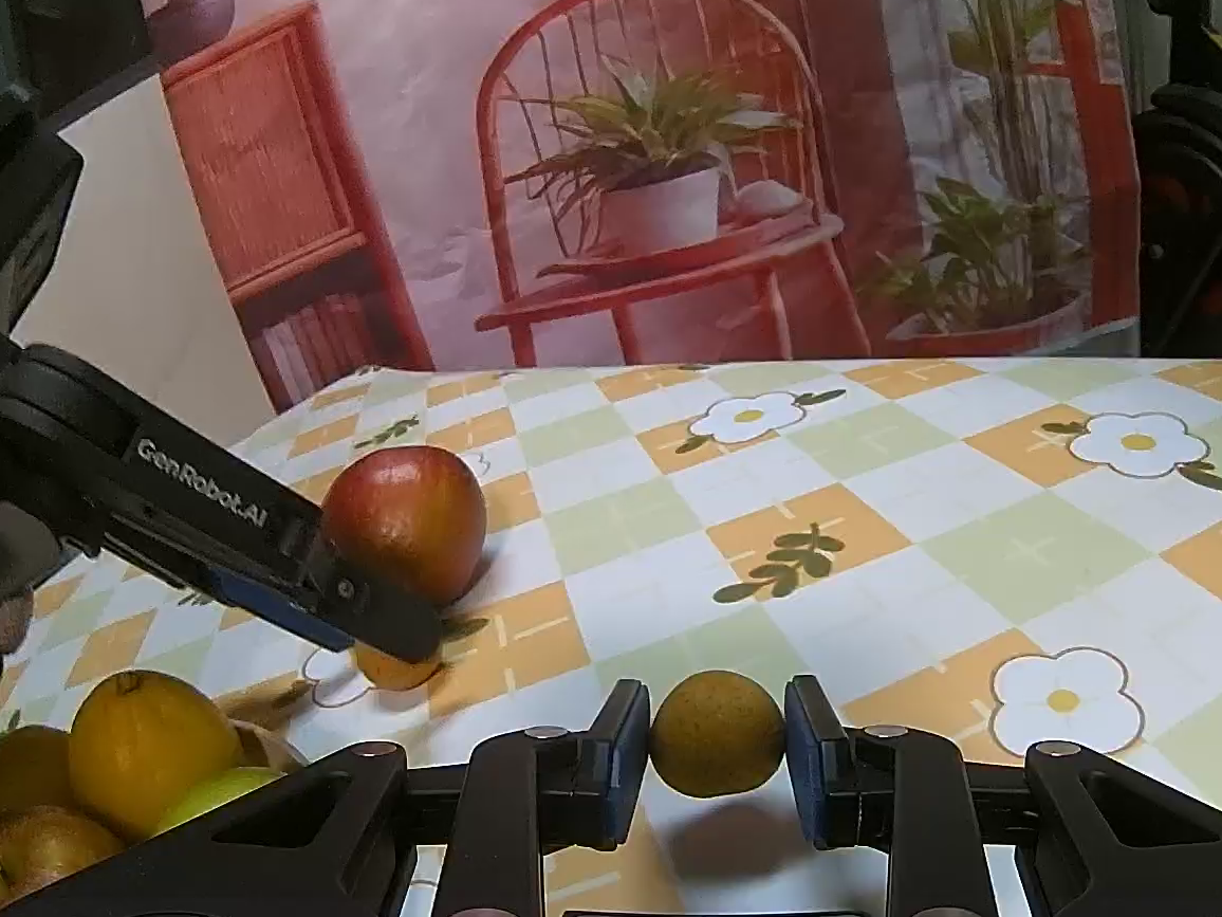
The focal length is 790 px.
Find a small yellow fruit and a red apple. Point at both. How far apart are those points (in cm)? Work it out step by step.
Small yellow fruit: at (714, 739), depth ≈ 13.6 cm
Red apple: at (409, 514), depth ≈ 26.7 cm
Difference across the image ≈ 11.6 cm
Depth difference = 26.7 − 13.6 = 13.1 cm
Straight-line distance = √(difference across the image² + depth difference²) = √(11.6² + 13.1²) = 17.5 cm
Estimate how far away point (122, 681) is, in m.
0.161
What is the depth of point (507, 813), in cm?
7.8
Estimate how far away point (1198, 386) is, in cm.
31.6
